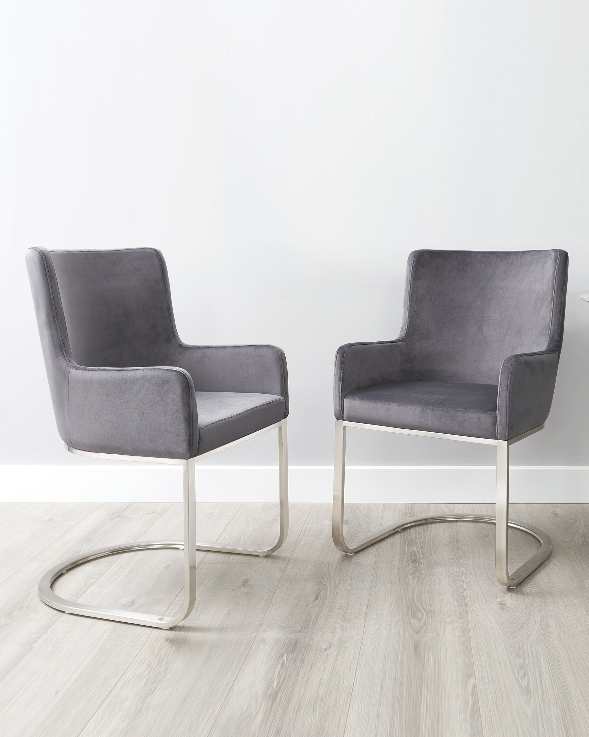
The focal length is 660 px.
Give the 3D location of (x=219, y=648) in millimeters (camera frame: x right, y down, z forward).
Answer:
(-167, 624, 1483)

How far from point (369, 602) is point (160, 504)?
112 centimetres

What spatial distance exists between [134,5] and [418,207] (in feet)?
4.20

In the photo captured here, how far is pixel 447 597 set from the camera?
67.6 inches

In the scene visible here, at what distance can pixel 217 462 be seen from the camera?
2.60 metres

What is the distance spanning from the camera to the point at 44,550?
208 cm

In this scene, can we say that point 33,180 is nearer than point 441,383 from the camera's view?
No

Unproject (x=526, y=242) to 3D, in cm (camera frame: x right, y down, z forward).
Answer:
(84, -46, 240)

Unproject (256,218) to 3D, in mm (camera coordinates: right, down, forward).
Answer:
(-142, -562, 2498)

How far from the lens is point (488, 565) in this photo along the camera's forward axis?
1928 mm

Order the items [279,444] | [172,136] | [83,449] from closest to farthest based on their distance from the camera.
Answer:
[83,449] → [279,444] → [172,136]

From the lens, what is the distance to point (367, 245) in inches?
97.4

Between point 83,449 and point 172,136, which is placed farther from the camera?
point 172,136

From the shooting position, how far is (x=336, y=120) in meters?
2.43

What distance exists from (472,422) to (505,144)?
3.83 ft

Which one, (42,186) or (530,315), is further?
(42,186)

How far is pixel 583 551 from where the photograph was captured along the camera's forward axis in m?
2.02

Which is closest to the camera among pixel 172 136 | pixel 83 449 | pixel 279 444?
pixel 83 449

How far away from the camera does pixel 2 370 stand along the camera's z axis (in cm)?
262

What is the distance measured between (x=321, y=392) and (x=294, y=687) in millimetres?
1351

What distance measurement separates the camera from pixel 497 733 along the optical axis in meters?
1.17

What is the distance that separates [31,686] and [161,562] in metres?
0.67

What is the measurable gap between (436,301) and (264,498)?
100cm
